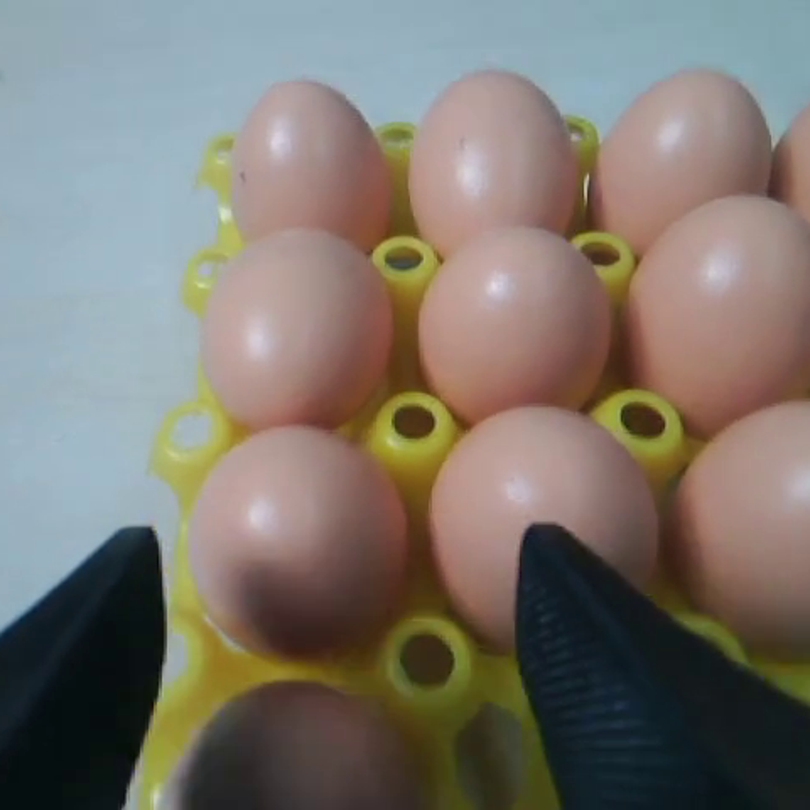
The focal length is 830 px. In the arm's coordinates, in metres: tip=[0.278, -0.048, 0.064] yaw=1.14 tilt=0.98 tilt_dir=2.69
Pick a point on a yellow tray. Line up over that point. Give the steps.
Yellow tray: at (375, 442)
Spot straight below the gripper: (331, 662)
Gap right in the image ≈ 0.010 m
Gap up in the image ≈ 0.046 m
Image right, in the arm's axes = (cos(yaw), sin(yaw)) = (cos(1.14), sin(1.14)) = (0.418, 0.909)
Image up, in the arm's axes = (-sin(yaw), cos(yaw)) = (-0.909, 0.418)
Move = gap right * image right + gap up * image up = 0.010 * (0.418, 0.909) + 0.046 * (-0.909, 0.418) = (-0.038, 0.028) m
New position = tip + move = (0.278, -0.048) + (-0.038, 0.028) = (0.240, -0.020) m
Distance to move = sqrt((-0.038)^2 + 0.028^2) = 0.047 m
Lined up before moving (within 0.02 m)? 0.047 >= 0.02, so no
